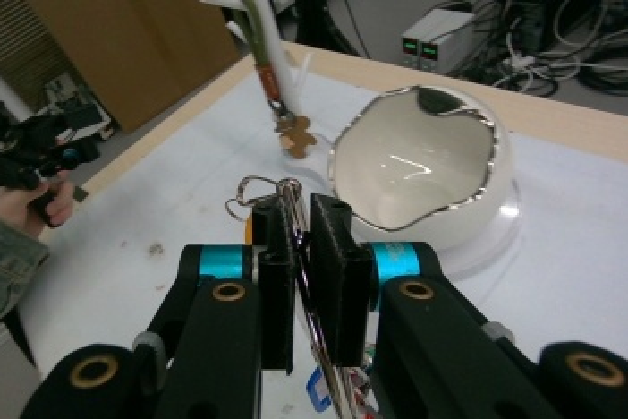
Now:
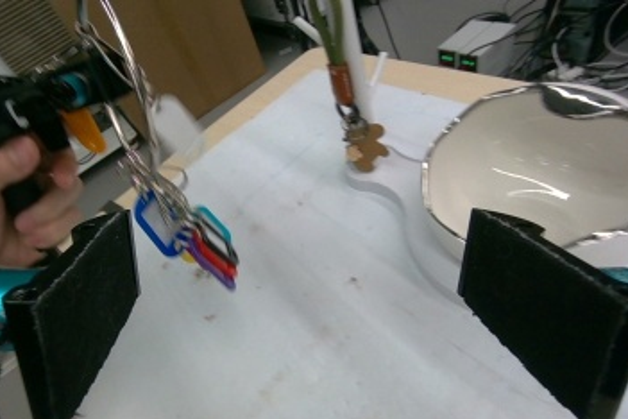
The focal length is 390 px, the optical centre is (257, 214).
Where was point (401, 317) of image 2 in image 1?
hidden
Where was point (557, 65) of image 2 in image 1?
[510, 54]
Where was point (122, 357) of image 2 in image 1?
[84, 323]
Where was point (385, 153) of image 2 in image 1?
[314, 141]
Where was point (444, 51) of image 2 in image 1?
[407, 38]
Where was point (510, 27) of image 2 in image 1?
[469, 17]
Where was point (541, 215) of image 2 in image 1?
[431, 194]
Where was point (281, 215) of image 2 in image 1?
[226, 197]
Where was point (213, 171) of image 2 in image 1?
[170, 158]
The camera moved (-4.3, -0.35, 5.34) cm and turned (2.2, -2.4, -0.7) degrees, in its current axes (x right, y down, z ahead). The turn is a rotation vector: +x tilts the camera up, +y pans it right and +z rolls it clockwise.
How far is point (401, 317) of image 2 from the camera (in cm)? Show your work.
Same point in image 1: hidden, so can't triangulate
Depth ~ 29.9 cm
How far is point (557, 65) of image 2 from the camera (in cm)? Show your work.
Same point in image 1: (510, 54)
Lens distortion: small
With the camera's turn undone = (510, 54) rotated by (-2.2, 2.4, 0.7) degrees = (532, 70)
Parallax in x = 532 - 557 = -25 px
Pixels from centre = 532 - 257 = 275 px
Depth = (focal length * move right - pixels from centre * move ahead) / parallax = (390 * (-4.3) - 275 * 5.34) / (-25) = (-1677 - 1468.5) / (-25) = -3145.5 / (-25) = 125.8 cm
